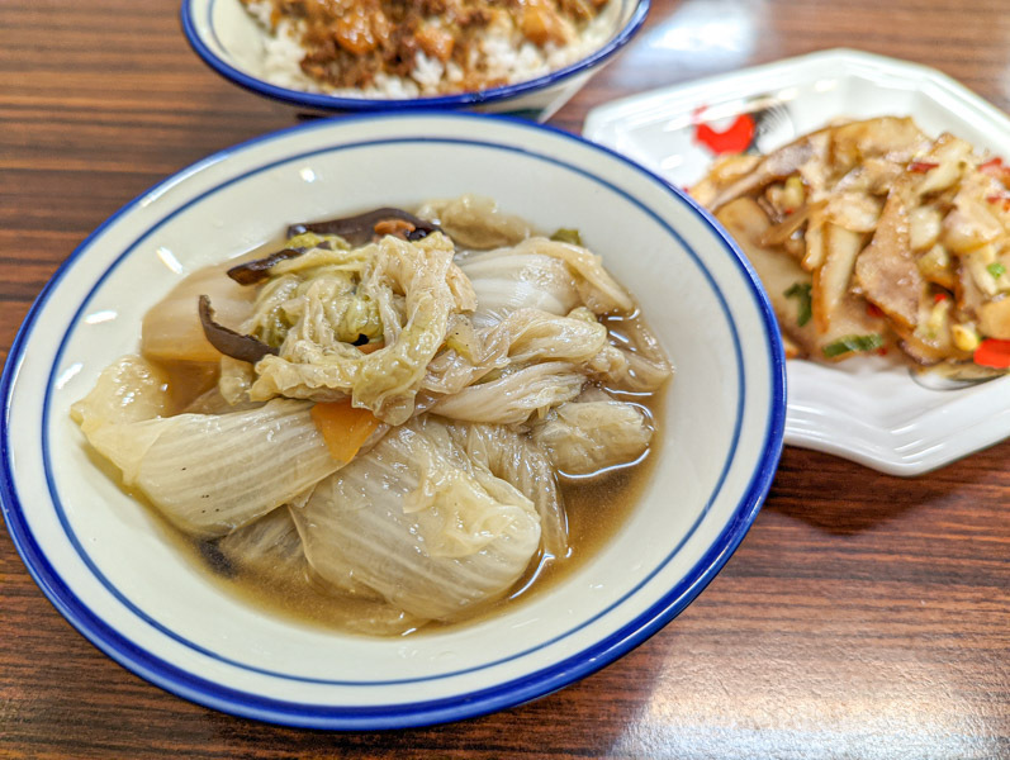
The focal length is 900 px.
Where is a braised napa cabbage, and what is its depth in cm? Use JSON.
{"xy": [382, 409], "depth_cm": 19.2}
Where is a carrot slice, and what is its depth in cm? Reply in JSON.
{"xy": [344, 427], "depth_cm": 19.4}
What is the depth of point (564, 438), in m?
0.216
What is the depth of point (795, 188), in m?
0.281
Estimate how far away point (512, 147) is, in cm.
24.3
